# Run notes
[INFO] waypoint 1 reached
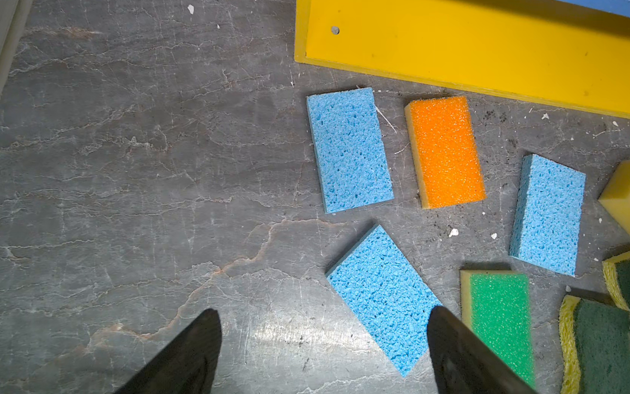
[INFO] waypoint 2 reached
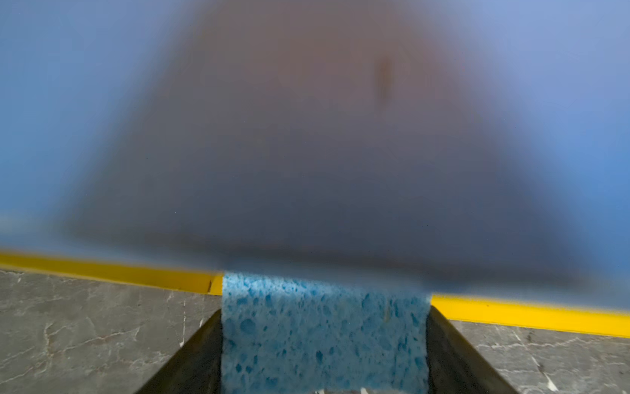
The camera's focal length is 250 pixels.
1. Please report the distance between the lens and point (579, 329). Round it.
About 14 cm
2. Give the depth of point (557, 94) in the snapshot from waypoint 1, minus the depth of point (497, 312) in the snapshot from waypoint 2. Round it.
17 cm
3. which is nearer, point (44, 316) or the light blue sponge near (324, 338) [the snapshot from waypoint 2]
The light blue sponge near (324, 338)
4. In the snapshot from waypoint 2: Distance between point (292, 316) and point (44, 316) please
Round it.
About 16 cm
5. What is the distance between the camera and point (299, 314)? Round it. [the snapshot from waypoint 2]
About 9 cm
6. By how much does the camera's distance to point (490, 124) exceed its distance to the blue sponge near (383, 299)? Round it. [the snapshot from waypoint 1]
About 5 cm
